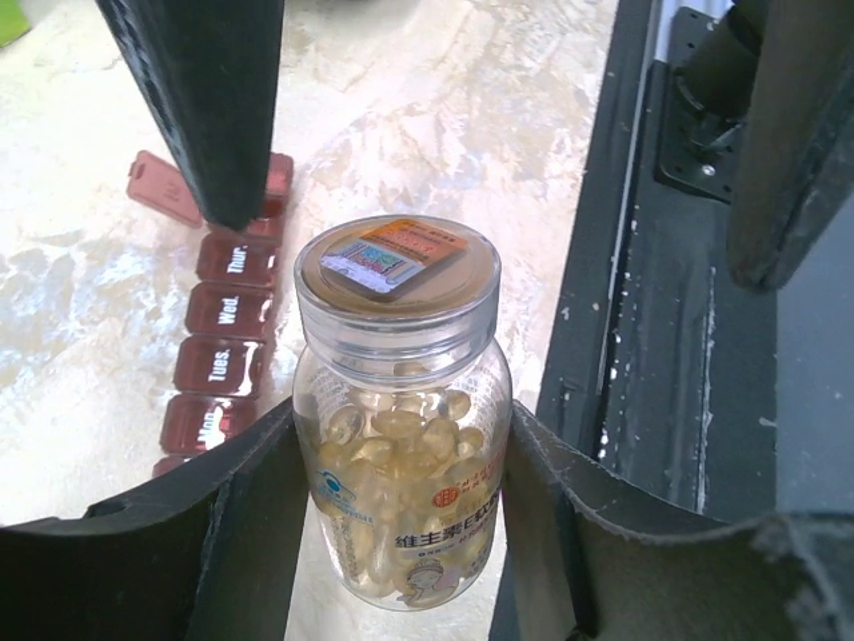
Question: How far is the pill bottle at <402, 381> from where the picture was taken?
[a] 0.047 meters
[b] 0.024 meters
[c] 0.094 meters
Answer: c

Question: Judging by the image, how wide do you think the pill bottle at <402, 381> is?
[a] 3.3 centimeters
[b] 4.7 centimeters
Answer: b

